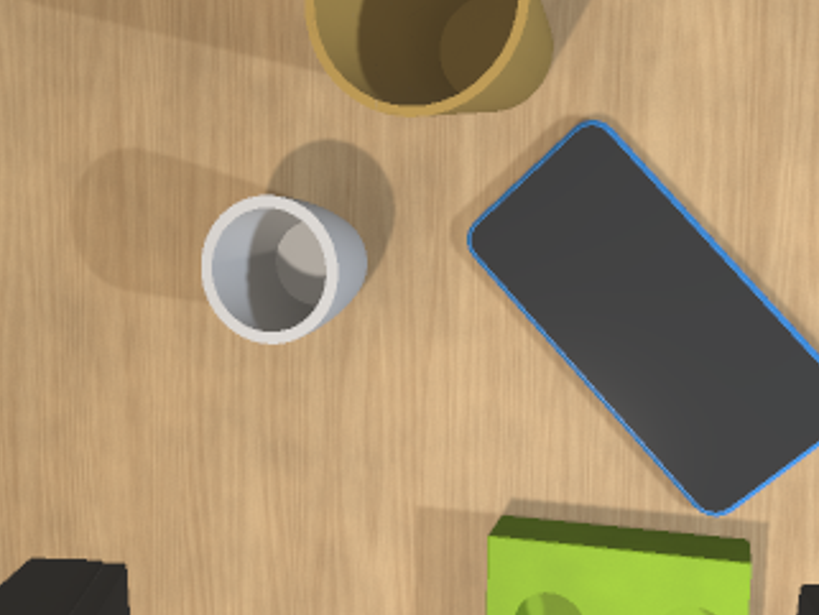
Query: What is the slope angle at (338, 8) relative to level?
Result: approximately 85°
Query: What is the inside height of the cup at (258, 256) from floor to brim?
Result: approximately 4.6cm
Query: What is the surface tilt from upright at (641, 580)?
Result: approximately 90°
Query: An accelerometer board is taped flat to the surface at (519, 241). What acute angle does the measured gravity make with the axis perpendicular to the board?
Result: approximately 0°
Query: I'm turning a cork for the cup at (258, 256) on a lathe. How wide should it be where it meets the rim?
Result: approximately 4.5cm
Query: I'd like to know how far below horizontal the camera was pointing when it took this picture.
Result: approximately 73°
